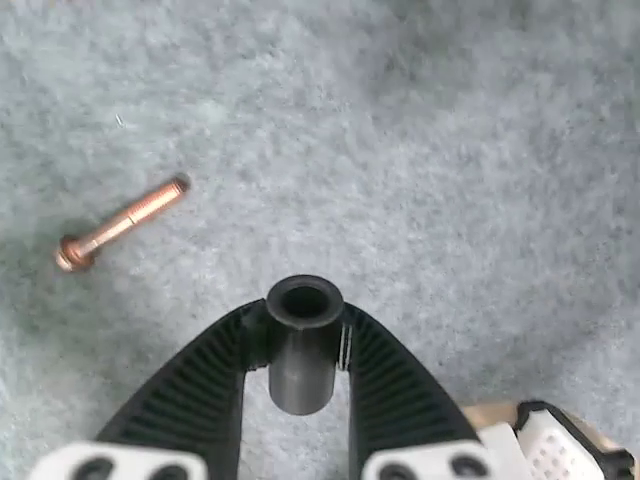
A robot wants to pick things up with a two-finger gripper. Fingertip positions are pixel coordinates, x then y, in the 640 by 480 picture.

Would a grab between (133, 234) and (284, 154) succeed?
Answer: No

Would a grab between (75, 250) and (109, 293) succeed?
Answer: No

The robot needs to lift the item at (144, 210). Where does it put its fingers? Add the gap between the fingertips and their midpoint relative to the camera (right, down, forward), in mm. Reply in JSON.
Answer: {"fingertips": [[108, 191], [146, 246]], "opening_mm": 32, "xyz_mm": [-101, -10, 227]}

